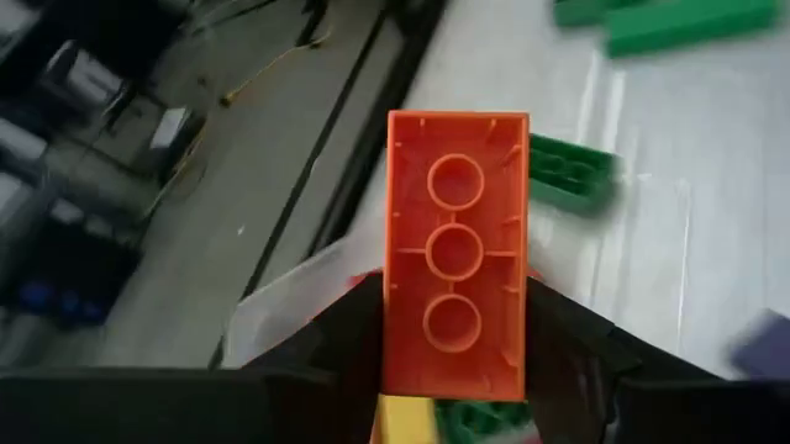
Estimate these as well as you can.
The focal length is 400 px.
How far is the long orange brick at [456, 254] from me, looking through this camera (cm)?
Roughly 9.1 cm.
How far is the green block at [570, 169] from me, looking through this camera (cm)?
Roughly 23.3 cm.
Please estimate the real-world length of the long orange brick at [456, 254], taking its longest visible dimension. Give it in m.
Approximately 0.065 m.
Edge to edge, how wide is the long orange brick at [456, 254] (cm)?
Around 3.2 cm, I'd say.
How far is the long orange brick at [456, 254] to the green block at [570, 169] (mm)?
Straight line: 172 mm.
